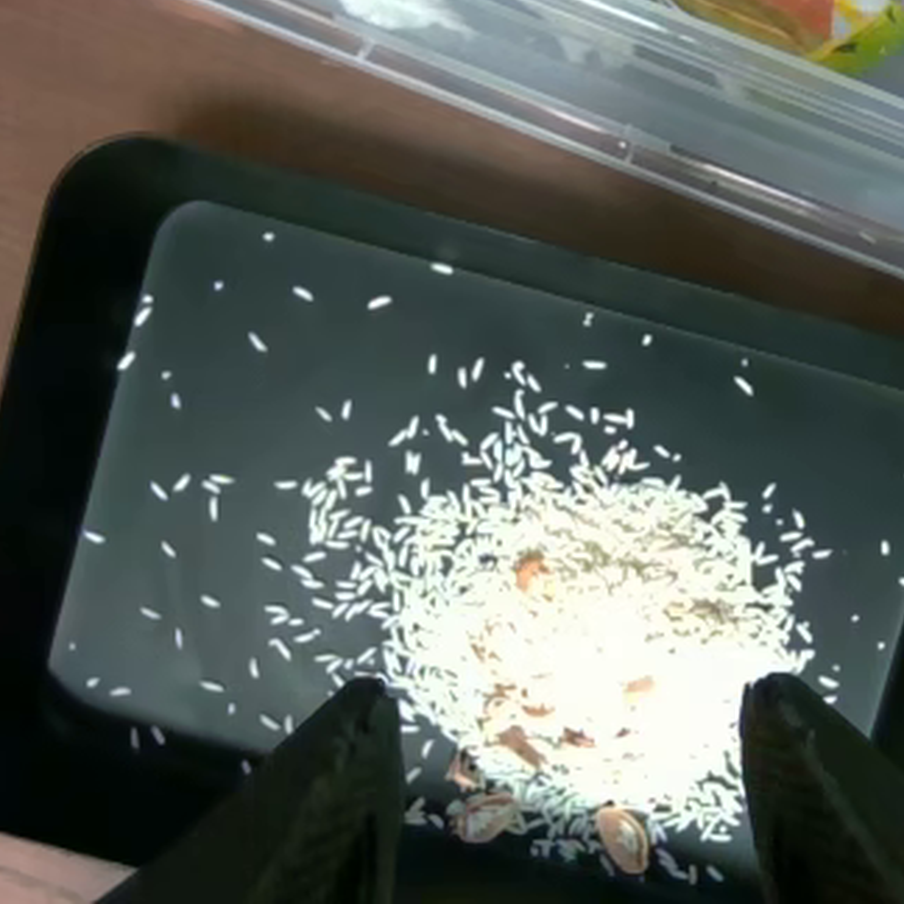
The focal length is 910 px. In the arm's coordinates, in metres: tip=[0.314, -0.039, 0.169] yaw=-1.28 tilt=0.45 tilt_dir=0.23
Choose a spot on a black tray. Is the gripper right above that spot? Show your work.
Black tray: pixel (37, 774)
Going straight down, the gripper lands at: (540, 509)
Error right in the picture ≈ -0.145 m
Error up in the picture ≈ -0.078 m
Picture right, in the arm's axes = (cos(yaw), sin(yaw)) = (cos(-1.28), sin(-1.28)) = (0.287, -0.958)
Picture up, in the arm's axes = (-sin(yaw), cos(yaw)) = (0.958, 0.287)
Move = error right × picture right + error up × picture up = -0.145 × (0.287, -0.958) + (-0.078) × (0.958, 0.287) = (-0.116, 0.117) m
Target = tip + move = (0.314, -0.039) + (-0.116, 0.117) = (0.198, 0.078) m
Distance to move = √((-0.116)² + 0.117²) = 0.165 m
Lined up (within 0.02 m)? 0.165 ≥ 0.02, so no
